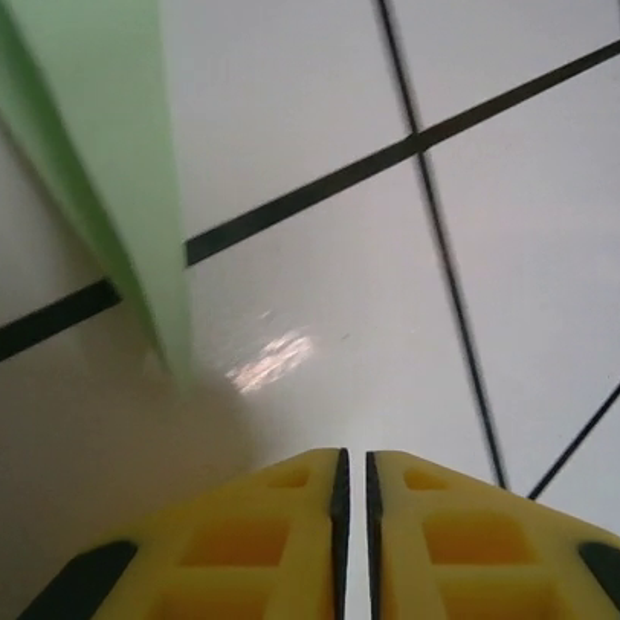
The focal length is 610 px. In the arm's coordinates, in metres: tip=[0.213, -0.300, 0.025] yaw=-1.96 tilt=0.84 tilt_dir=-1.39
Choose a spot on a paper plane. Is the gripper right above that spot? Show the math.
Paper plane: pixel (80, 40)
Spot straight below the gripper: (292, 448)
Error right in the image ~ -0.035 m
Error up in the image ~ 0.064 m
Image right, in the arm's axes = (cos(yaw), sin(yaw)) = (cos(-1.96), sin(-1.96)) = (-0.379, -0.925)
Image up, in the arm's axes = (-sin(yaw), cos(yaw)) = (0.925, -0.379)
Move = error right * image right + error up * image up = -0.035 * (-0.379, -0.925) + 0.064 * (0.925, -0.379) = (0.072, 0.008) m
Target = tip + move = (0.213, -0.300) + (0.072, 0.008) = (0.285, -0.292) m
Distance to move = sqrt(0.072**2 + 0.008**2) = 0.072 m
Lined up (within 0.02 m)? 0.072 >= 0.02, so no
